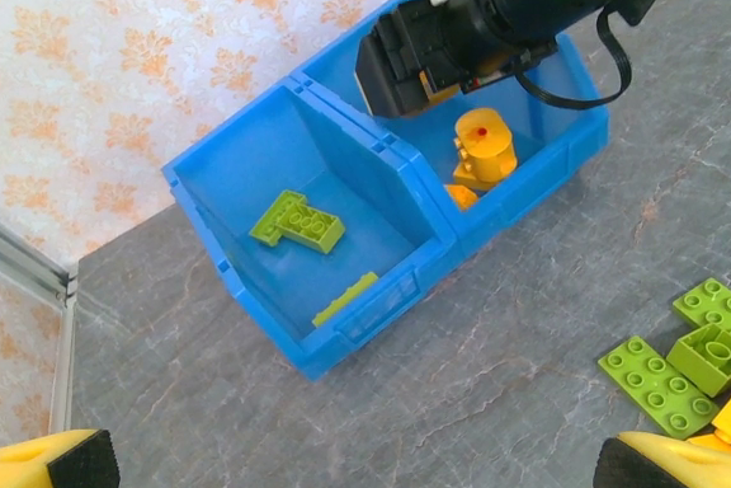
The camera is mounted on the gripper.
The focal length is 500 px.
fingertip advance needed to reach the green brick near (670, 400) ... 17 centimeters
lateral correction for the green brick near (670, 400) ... right
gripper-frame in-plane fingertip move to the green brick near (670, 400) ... 19 centimeters to the right, 13 centimeters down
